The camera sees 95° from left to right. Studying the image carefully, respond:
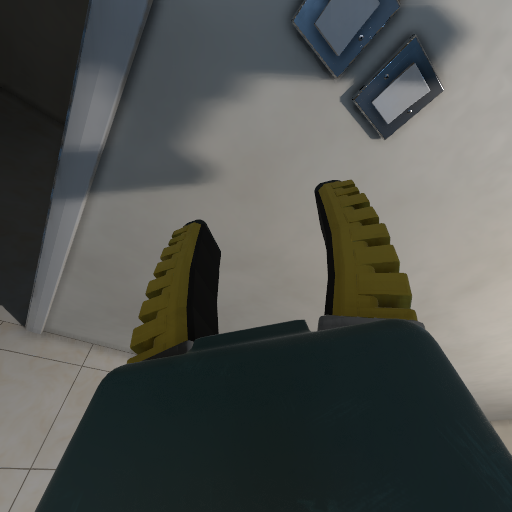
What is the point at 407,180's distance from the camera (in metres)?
0.417

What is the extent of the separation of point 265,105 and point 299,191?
0.155m

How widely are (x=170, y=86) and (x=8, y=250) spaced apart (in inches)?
44.41

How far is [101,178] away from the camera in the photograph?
42.6 cm

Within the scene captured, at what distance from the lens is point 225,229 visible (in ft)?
1.670

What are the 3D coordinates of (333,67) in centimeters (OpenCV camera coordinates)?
(9.8, -23.9, 29.6)

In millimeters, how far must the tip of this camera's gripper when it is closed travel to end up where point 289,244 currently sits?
406

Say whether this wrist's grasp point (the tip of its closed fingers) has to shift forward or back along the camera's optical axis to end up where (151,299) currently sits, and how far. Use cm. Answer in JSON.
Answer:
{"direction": "back", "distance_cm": 4.6}

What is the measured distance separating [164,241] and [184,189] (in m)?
0.156

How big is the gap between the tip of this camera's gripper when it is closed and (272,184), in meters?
0.311

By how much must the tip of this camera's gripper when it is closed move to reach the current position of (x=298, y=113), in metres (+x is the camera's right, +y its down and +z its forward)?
(0.058, -0.192, 0.204)

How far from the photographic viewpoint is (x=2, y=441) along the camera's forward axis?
70.9 cm

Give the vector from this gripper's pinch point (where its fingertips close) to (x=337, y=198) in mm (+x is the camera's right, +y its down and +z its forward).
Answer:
(33, -9, -31)

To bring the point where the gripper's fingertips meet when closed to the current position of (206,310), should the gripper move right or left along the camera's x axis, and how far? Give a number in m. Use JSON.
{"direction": "left", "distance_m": 0.026}

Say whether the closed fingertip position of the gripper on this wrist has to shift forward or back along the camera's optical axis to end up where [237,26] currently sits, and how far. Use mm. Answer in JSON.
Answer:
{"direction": "forward", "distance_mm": 138}

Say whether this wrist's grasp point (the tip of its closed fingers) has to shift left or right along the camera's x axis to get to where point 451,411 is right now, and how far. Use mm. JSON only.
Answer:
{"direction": "right", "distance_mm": 24}

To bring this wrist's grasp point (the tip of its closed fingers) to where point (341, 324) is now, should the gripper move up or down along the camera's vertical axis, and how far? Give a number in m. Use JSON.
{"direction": "down", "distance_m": 0.035}

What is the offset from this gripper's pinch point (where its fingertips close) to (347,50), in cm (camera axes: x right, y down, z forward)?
(10.7, -23.3, 14.5)

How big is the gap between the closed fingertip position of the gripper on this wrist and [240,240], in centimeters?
39.5

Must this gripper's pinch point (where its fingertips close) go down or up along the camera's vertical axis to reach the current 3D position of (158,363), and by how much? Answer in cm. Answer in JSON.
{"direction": "down", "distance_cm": 4.4}
